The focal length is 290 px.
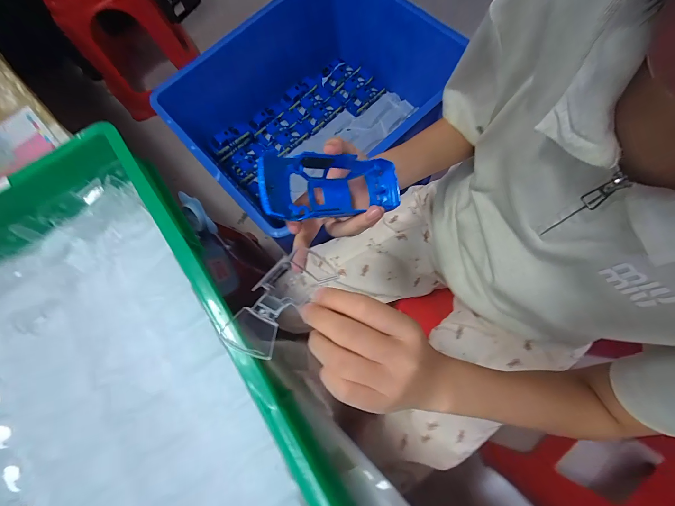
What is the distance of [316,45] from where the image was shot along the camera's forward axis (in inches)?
33.60

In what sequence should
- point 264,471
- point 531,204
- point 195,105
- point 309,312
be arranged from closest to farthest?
point 309,312 → point 264,471 → point 531,204 → point 195,105

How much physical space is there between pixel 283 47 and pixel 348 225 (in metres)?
0.79

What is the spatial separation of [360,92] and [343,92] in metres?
0.05

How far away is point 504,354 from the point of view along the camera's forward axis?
1.487 feet

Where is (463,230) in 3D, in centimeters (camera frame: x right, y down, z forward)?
(18.8, -3.4, 43.7)

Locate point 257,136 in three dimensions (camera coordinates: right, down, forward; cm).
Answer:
(-24.2, -35.2, 88.6)

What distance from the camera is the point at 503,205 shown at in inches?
14.46

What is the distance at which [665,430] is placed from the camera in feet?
0.78

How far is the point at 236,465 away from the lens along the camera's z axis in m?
0.28

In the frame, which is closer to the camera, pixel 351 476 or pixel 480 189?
pixel 351 476

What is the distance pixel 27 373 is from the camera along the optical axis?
33.4 cm

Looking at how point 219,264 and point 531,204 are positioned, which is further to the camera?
point 219,264

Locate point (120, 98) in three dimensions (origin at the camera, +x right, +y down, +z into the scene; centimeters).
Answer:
(-95.9, -68.2, 129.6)

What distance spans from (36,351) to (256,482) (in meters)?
0.30

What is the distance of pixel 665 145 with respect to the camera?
7.10 inches

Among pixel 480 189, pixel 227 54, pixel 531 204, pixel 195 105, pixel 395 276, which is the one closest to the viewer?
pixel 531 204

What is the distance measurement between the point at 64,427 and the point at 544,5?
1.913 ft

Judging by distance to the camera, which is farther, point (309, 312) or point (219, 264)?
point (219, 264)

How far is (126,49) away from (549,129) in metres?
1.60

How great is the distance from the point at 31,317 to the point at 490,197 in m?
0.59

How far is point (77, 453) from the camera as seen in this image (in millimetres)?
302

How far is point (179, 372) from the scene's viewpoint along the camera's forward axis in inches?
12.14
